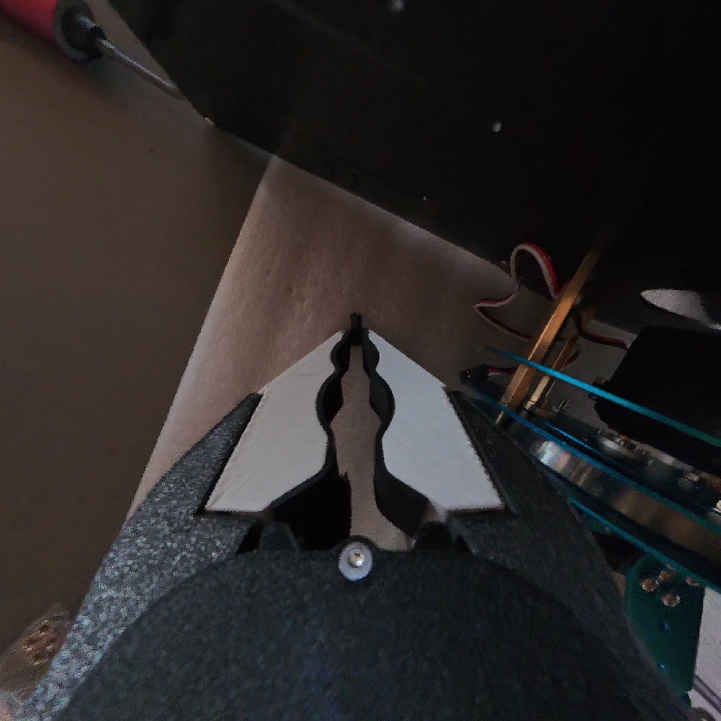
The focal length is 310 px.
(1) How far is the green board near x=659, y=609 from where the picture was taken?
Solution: 100 millimeters
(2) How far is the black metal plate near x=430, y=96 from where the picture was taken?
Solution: 65 millimeters
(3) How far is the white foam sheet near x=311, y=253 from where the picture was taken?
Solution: 149 millimeters
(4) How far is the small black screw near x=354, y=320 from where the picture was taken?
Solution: 153 millimeters
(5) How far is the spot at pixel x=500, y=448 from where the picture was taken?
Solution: 77 millimeters
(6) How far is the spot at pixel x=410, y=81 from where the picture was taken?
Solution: 63 millimeters
